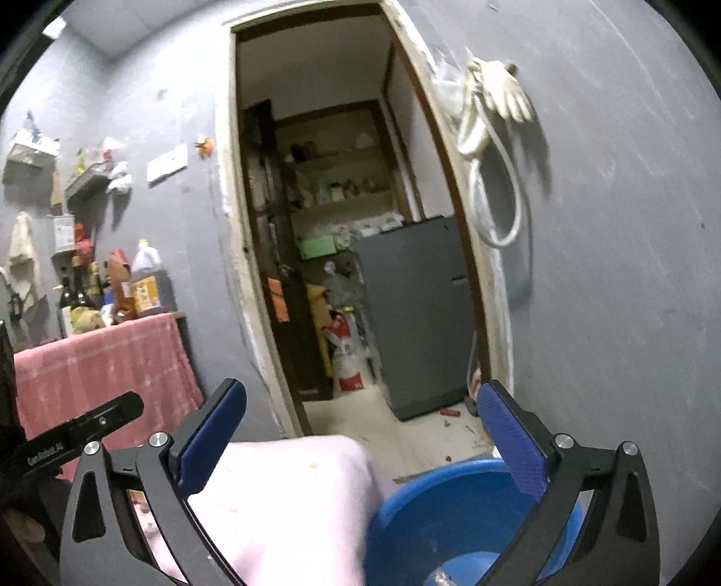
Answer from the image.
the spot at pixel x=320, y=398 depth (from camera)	64.9 inches.
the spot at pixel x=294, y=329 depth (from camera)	63.2 inches.
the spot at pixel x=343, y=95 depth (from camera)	69.2 inches.
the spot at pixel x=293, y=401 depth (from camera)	33.7 inches.
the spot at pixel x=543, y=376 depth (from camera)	28.5 inches.
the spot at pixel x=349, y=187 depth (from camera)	78.3 inches.
